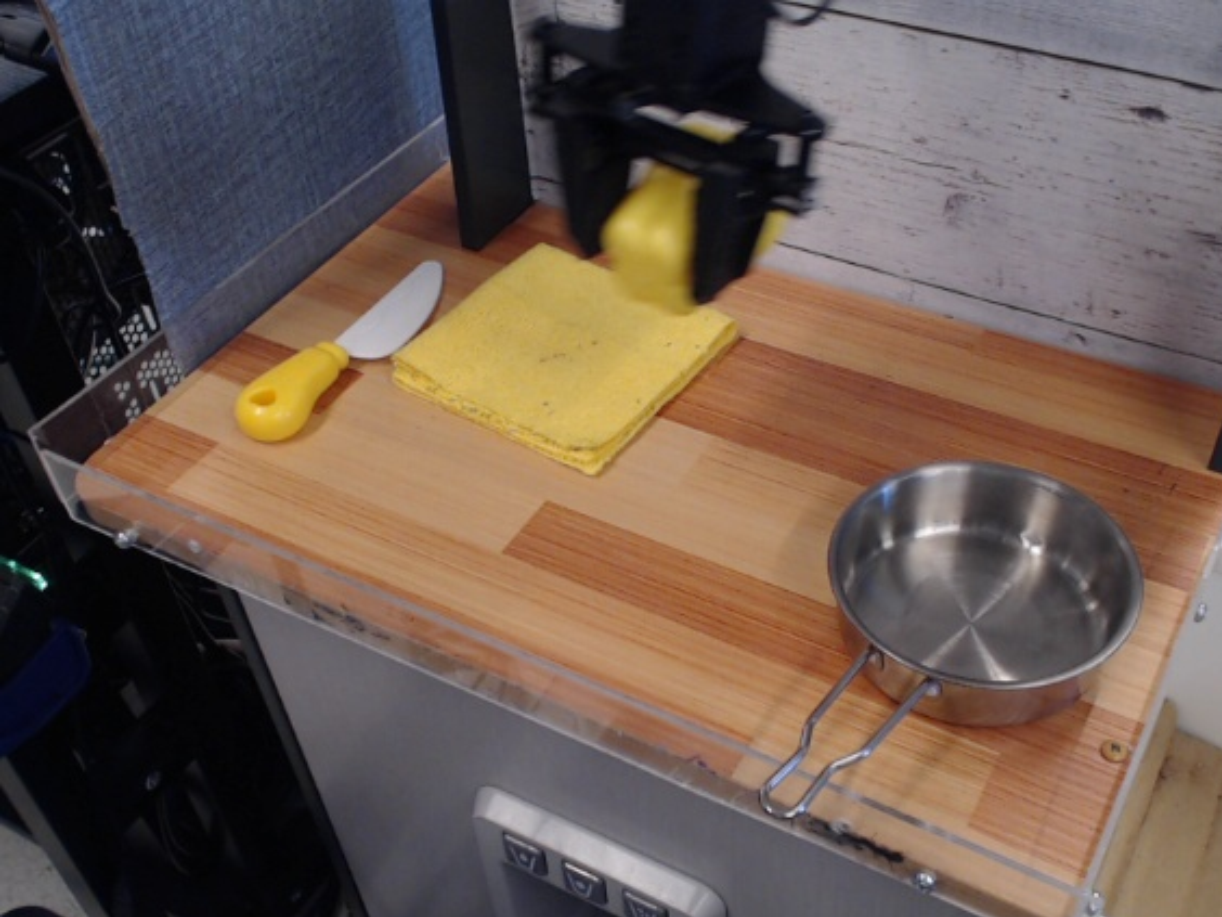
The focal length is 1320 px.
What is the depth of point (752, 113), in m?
0.376
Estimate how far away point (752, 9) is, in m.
0.387
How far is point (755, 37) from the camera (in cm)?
39.6
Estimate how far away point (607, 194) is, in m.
0.432
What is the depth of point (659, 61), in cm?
37.8
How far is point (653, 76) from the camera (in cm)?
38.2
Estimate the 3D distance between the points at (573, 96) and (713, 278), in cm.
7.1
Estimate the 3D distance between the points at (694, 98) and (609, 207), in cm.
6.6
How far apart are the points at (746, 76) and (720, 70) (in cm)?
1.1
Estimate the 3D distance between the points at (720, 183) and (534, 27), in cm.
8.1
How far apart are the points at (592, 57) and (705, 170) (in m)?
0.050
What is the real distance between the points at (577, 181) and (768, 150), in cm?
6.6
